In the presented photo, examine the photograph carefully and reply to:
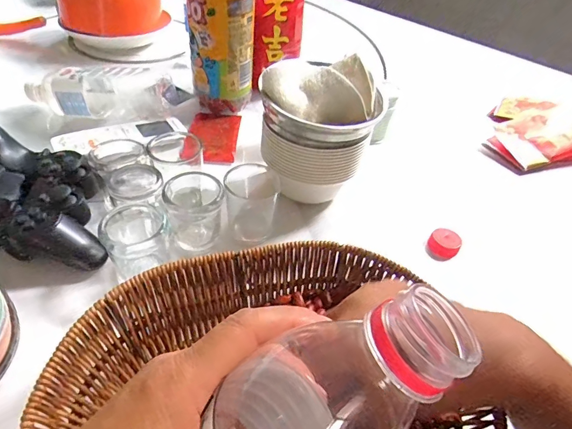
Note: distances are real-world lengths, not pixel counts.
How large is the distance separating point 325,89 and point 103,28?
525 millimetres

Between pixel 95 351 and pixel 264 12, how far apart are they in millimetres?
501

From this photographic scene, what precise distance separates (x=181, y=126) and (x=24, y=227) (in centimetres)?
25.1

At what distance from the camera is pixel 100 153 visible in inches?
15.80

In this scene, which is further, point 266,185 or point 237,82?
point 237,82

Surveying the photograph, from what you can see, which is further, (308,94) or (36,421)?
(308,94)

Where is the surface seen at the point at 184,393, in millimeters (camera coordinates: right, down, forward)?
(-39, 68, 147)

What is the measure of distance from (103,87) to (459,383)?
57.2cm

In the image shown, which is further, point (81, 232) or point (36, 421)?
point (81, 232)

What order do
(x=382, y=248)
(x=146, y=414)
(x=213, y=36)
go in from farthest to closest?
1. (x=382, y=248)
2. (x=213, y=36)
3. (x=146, y=414)

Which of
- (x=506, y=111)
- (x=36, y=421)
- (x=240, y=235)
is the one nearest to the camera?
(x=36, y=421)

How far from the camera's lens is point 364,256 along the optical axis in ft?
1.032

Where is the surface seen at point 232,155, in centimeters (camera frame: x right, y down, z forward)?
(-7.1, -7.8, 51.1)

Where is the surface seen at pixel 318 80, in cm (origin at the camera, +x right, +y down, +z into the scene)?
(3.1, -13.0, 38.1)

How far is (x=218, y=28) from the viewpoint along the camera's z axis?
1.634 ft

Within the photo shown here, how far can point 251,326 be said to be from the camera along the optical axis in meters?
0.162

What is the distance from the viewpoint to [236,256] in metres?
0.300

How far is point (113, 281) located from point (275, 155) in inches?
7.85

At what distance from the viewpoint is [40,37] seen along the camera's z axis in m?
0.747

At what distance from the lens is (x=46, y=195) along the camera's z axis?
359 mm

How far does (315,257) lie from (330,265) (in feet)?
0.046

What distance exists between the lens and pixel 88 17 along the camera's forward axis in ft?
2.241

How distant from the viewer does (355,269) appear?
0.320 meters
